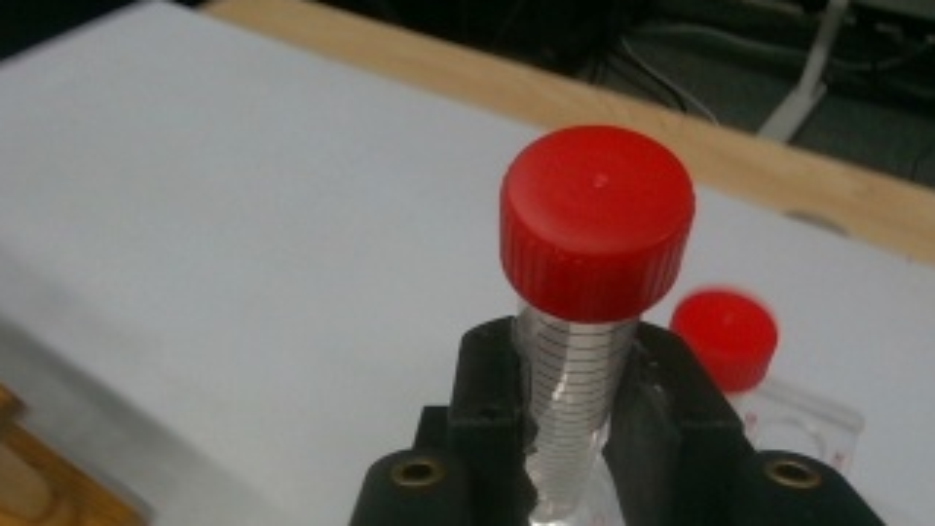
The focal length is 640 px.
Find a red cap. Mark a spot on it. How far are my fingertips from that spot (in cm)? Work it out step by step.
Where the fingertips would meet: pixel (554, 378), depth ≈ 11.2 cm
Red cap: pixel (597, 191), depth ≈ 5.6 cm
Ahead = object depth - fingertip depth = 5.6 - 11.2 = -5.6 cm
Right of the fingertips ≈ -0.1 cm
Down from the fingertips ≈ -2.0 cm
Straight-line distance = √(ahead² + right² + down²) = √((-5.6)² + (-0.1)² + (-2.0)²) = 5.9 cm
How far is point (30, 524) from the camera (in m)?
0.204
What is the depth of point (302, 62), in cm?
46.0
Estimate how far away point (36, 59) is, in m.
0.469
